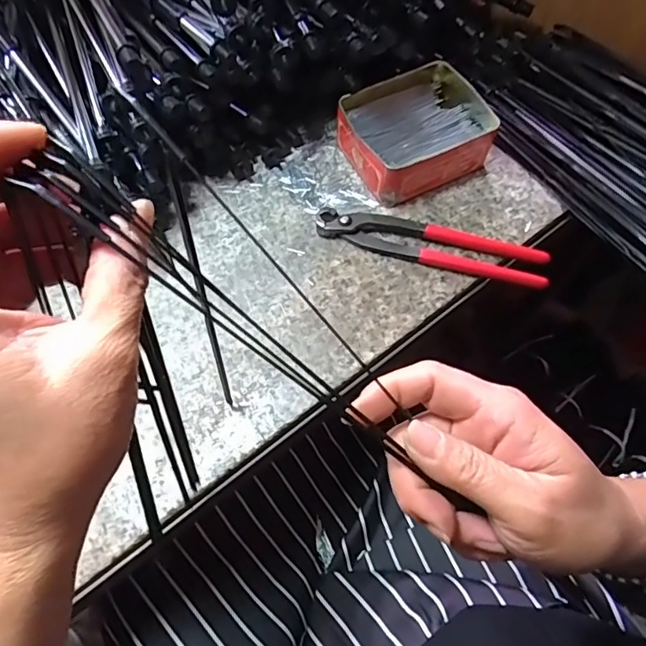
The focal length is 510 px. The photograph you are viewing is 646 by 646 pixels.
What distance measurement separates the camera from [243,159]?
0.465 meters

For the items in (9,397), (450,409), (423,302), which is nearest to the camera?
(9,397)

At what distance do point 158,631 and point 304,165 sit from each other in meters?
0.441

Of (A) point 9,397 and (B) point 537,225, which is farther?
(B) point 537,225

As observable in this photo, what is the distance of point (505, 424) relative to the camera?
0.204 meters

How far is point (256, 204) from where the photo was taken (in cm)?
46.2

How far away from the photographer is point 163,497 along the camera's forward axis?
0.350 m

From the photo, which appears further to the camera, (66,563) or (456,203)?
(456,203)

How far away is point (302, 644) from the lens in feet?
1.416

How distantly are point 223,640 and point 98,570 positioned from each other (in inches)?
6.76

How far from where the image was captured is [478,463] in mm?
199

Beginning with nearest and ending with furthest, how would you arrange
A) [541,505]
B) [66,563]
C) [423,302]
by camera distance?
[66,563], [541,505], [423,302]

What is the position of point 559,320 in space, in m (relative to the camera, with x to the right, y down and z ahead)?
(0.505, -0.006, 1.080)

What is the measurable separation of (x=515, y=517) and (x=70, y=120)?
419mm

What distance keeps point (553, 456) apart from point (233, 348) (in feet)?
0.857

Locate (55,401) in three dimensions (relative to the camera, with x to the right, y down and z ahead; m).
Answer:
(-0.077, 0.023, 0.146)

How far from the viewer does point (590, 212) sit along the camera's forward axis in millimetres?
444

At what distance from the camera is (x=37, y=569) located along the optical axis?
0.157 meters

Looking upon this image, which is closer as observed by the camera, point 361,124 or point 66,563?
point 66,563

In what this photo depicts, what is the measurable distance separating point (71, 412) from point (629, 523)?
0.714 ft

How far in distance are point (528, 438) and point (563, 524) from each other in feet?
0.109

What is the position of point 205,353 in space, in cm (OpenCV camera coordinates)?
(-9.2, 2.4, 39.8)

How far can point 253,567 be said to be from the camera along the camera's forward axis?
500 millimetres
